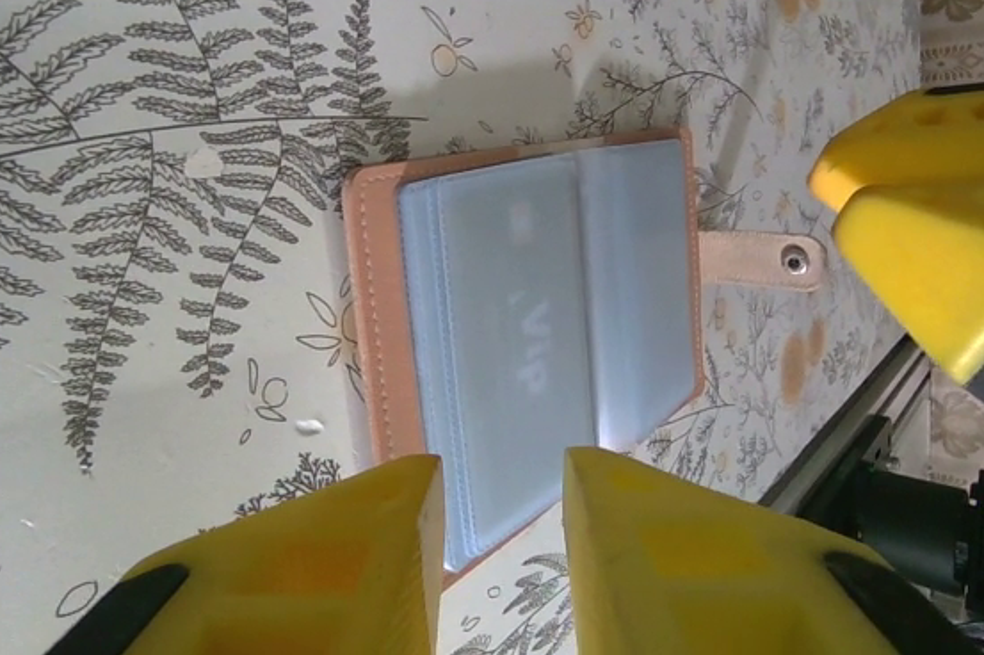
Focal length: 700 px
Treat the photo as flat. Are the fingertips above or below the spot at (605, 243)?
In the photo, the fingertips are below the spot at (605, 243).
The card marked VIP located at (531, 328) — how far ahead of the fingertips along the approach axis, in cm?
8.5 cm.
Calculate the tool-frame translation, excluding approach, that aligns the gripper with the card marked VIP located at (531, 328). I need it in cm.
Shift 0.8 cm right and 3.2 cm down.
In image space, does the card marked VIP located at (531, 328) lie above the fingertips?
Yes.
